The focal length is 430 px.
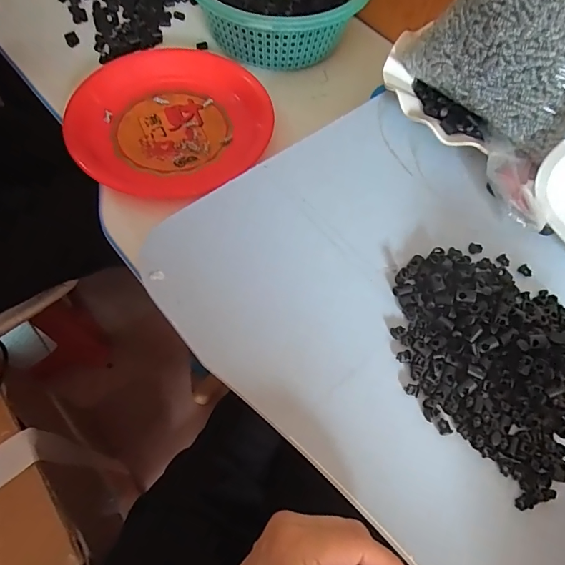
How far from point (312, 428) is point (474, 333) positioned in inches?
5.63

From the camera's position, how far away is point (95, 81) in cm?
50.8

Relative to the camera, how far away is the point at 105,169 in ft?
1.513

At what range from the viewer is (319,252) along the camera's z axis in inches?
14.80

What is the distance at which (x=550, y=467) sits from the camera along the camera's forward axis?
0.311 m

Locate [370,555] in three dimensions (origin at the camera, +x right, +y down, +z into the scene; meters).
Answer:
(0.049, 0.153, 0.243)

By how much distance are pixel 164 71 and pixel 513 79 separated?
38.4 cm

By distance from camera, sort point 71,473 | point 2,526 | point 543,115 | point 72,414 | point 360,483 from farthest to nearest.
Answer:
point 72,414
point 71,473
point 2,526
point 543,115
point 360,483

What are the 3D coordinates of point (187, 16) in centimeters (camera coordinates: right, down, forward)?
(-13.2, -37.0, 60.0)

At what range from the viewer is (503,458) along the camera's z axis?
1.021 ft

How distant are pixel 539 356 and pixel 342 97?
395 mm

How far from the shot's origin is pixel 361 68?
0.578 m

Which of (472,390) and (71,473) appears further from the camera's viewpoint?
(71,473)

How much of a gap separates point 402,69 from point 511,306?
271mm

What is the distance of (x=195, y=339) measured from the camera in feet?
1.077

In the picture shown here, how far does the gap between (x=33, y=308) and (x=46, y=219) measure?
191 mm

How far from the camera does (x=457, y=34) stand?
1.300ft

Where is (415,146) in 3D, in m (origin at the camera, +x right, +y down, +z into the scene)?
(0.133, -0.136, 0.429)

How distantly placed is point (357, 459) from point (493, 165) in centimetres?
29.2

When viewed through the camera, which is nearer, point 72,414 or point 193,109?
point 193,109

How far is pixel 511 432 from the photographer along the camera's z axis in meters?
0.322

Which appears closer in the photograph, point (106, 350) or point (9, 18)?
point (9, 18)

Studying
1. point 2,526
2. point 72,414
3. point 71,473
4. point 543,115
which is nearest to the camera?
point 543,115
